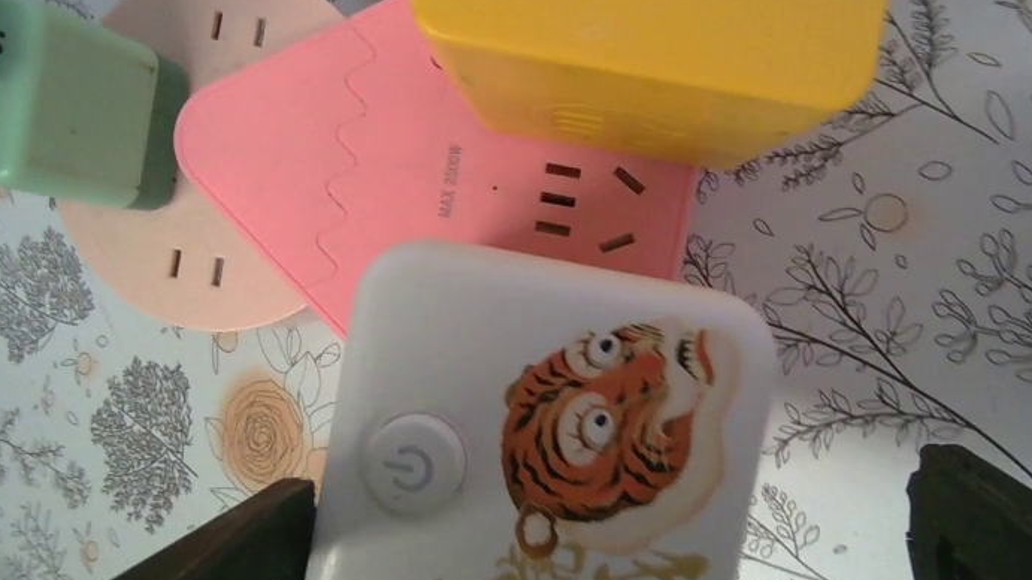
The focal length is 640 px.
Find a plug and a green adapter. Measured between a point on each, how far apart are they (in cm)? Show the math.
Plug: pixel (223, 14), depth ≈ 17.3 cm
Green adapter: pixel (60, 100), depth ≈ 14.5 cm
Offset in the image plane ≈ 3.9 cm
Depth offset = 17.3 − 14.5 = 2.8 cm
Straight-line distance = √(offset in the image plane² + depth offset²) = √(3.9² + 2.8²) = 4.8 cm
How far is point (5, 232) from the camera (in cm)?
27.7
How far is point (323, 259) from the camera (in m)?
0.14
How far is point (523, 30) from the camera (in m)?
0.08
